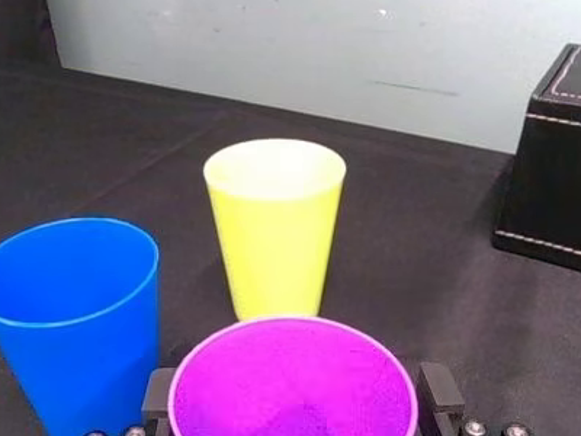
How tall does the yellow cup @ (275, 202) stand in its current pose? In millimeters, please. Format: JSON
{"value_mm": 82}
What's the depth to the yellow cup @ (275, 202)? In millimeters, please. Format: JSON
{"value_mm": 232}
